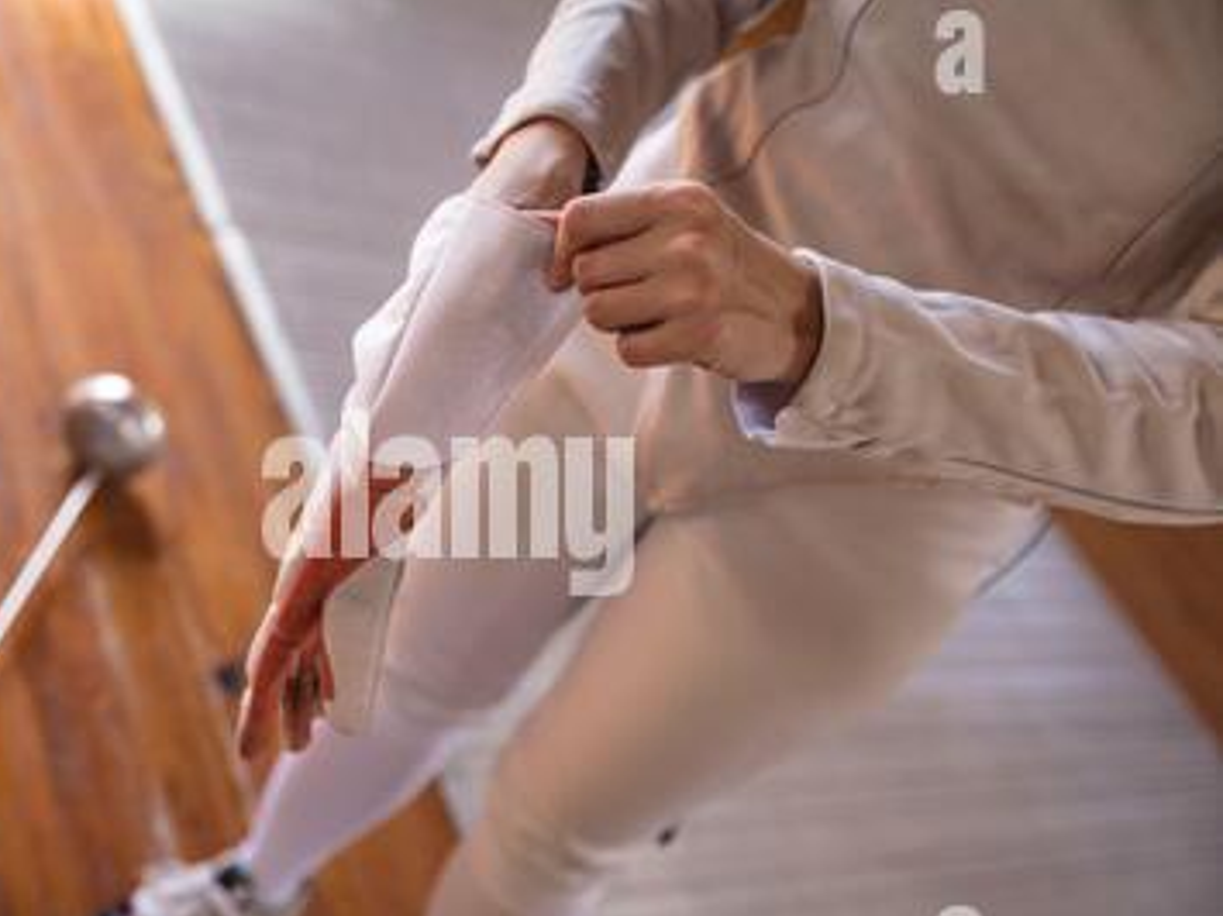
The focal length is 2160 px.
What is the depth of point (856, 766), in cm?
241.6
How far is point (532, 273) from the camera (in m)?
1.208
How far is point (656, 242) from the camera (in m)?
1.162
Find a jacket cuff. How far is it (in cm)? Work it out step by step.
Pixel: (825, 380)
Opposite edges: (794, 445), (859, 273)
Apparent size = √((859 - 794)² + (445 - 273)²) = 184 px
Real size ≈ 10.5 cm
Distance = focal length · real size / apparent size = 2160 · 10.5 / 184 = 123.3 cm
